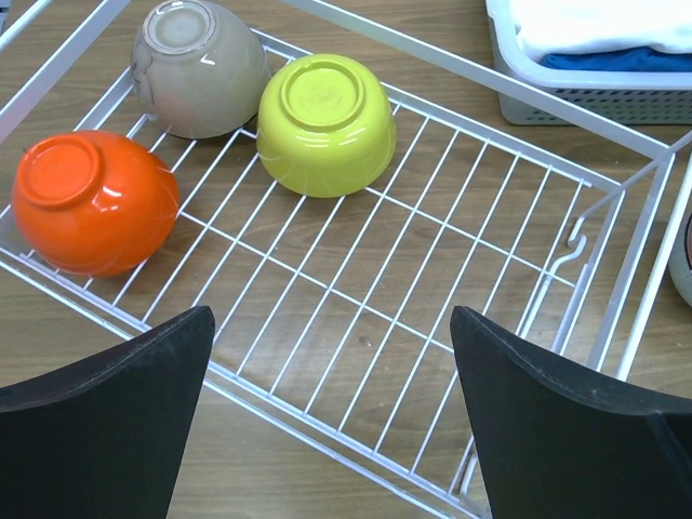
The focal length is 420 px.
Since the orange bowl seen at 94,199 won't move, the dish rack seen at 332,348 must go to the left in the image to meet it.
With the lime bowl seen at 325,118 as the reference, the orange bowl seen at 94,199 lies to the left in the picture.
Toward the orange bowl seen at 94,199, the dish rack seen at 332,348 must move in the image in this vertical direction: up.
The orange bowl seen at 94,199 is the target; the vertical direction the lime bowl seen at 325,118 needs to travel in the image is down.
